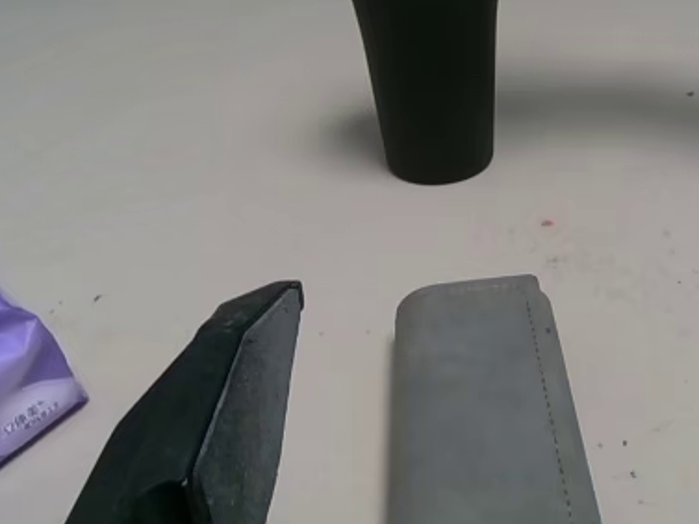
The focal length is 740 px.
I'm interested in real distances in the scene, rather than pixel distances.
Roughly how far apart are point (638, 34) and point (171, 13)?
435mm

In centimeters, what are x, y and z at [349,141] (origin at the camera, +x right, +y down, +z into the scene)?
(0.1, -7.2, 43.5)

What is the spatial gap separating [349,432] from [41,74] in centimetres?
47.5

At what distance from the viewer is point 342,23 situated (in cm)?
61.9

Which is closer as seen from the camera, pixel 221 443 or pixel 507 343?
pixel 221 443

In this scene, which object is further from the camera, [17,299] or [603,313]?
[17,299]

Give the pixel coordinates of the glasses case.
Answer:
[490,408]

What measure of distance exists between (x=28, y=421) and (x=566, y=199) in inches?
9.74

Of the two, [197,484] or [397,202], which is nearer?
[197,484]

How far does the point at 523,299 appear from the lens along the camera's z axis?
25.2 cm

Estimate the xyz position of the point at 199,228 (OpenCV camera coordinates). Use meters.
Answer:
(-0.074, -0.017, 0.378)

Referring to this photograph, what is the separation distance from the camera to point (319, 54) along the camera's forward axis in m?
0.562

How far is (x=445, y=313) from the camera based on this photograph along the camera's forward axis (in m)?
0.254

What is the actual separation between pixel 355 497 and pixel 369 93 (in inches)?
12.41

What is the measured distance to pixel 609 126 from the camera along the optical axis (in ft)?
1.324

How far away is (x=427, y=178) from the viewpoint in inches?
14.83

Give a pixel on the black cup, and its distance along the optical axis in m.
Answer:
(427, 50), 0.329 m

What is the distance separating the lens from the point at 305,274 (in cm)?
33.4

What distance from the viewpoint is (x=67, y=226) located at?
0.399m
